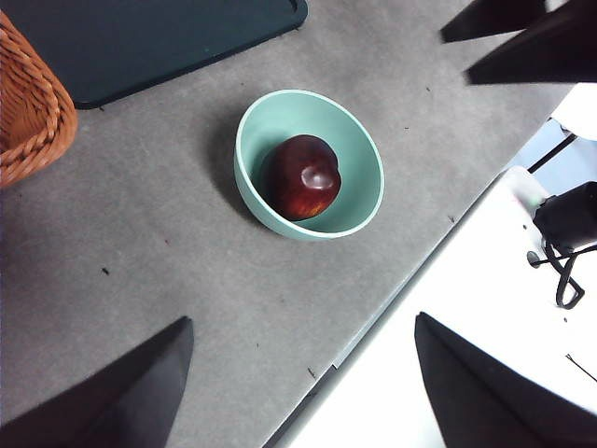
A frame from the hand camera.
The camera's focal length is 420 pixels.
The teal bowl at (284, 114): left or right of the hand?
left
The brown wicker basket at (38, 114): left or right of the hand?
left
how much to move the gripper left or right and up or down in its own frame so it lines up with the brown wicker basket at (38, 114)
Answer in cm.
left by 15.0; up by 4.6
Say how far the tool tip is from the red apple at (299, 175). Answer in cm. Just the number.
18.9
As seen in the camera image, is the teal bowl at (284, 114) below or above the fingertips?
above
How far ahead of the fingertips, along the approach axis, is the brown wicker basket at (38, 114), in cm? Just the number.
13.9
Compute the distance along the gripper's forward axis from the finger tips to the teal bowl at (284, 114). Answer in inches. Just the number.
9.7
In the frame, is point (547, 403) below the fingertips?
yes
